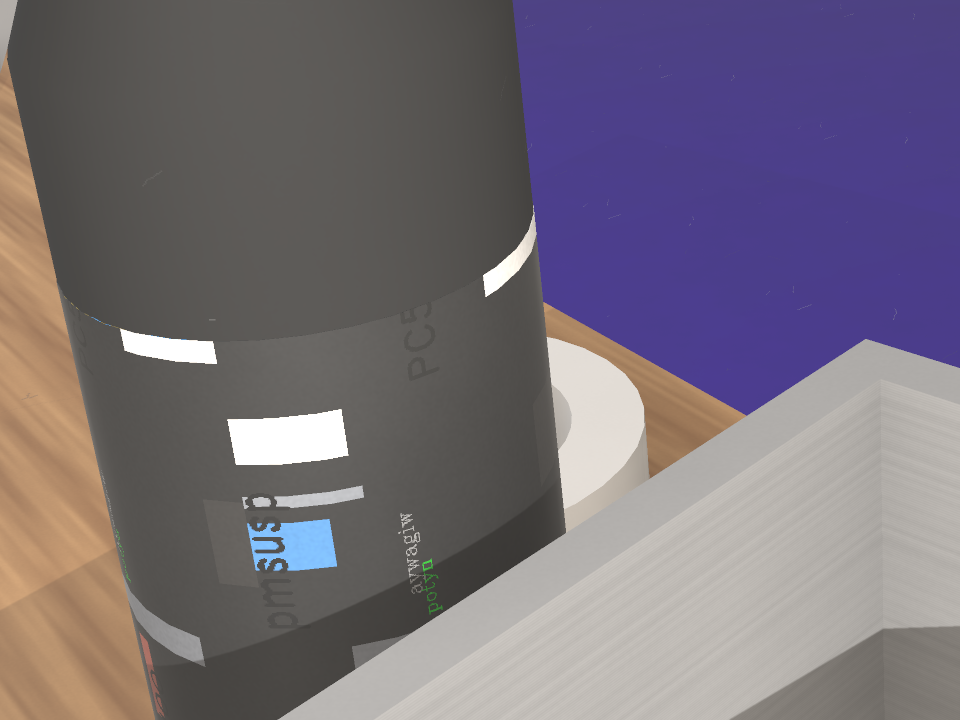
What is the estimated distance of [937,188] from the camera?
2.149 m

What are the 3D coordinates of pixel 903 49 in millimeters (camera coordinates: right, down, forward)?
(549, -402, 2550)

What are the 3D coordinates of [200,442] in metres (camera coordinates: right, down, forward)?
(-0.041, 0.012, 0.290)

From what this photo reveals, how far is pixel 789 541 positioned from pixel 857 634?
3.2cm

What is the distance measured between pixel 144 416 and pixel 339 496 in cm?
3.1

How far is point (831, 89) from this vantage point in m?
2.450

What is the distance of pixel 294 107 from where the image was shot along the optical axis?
0.264 meters

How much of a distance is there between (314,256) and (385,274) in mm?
11

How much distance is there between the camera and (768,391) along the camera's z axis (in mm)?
1789

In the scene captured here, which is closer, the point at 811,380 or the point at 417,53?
the point at 417,53

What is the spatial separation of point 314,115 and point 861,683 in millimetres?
142

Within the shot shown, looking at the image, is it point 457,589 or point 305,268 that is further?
point 457,589

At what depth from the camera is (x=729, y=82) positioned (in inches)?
98.80

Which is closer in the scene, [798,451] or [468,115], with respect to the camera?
[468,115]

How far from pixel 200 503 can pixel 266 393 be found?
2.4 centimetres

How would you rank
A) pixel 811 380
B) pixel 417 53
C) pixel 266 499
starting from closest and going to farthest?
1. pixel 417 53
2. pixel 266 499
3. pixel 811 380

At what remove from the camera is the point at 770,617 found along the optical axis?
0.308 m

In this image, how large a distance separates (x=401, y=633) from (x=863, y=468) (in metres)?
0.079

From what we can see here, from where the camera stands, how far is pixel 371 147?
27.0 cm

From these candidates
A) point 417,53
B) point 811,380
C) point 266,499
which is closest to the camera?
point 417,53

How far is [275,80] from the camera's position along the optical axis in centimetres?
26.3

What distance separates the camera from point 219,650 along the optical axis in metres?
0.309

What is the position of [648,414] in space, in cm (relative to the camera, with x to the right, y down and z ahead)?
(4.7, 1.5, 55.3)
